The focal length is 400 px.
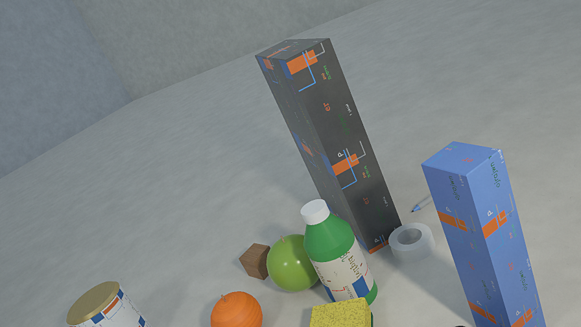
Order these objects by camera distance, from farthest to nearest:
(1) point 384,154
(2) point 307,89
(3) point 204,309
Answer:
1. (1) point 384,154
2. (3) point 204,309
3. (2) point 307,89

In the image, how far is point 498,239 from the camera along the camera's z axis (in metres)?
0.30

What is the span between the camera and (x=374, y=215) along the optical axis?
20.94 inches

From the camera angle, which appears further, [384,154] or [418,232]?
[384,154]

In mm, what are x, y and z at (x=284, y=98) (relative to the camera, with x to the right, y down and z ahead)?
(-9, -91, 567)

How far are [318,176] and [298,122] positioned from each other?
109 mm

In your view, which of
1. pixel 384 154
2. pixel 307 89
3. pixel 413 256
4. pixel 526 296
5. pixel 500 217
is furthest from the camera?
pixel 384 154

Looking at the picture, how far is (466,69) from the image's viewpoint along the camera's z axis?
3.309ft

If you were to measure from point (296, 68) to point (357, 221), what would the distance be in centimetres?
21.4

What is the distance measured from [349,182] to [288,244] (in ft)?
0.37

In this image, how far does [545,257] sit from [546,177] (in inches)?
5.98

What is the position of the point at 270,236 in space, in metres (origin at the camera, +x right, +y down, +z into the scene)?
(-0.036, 0.127, 0.702)

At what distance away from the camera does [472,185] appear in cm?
28.2

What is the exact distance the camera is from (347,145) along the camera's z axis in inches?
19.42

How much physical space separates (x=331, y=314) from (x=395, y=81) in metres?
0.86

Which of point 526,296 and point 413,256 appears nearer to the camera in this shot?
point 526,296

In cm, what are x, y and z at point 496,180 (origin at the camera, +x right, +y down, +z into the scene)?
(14.9, 1.2, 29.2)

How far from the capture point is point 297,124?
1.881 feet

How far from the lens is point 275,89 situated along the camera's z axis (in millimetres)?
593

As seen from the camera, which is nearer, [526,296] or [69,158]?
[526,296]

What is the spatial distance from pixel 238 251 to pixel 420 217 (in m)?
0.31

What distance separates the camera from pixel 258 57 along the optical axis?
0.59m

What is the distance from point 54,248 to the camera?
114.1 cm
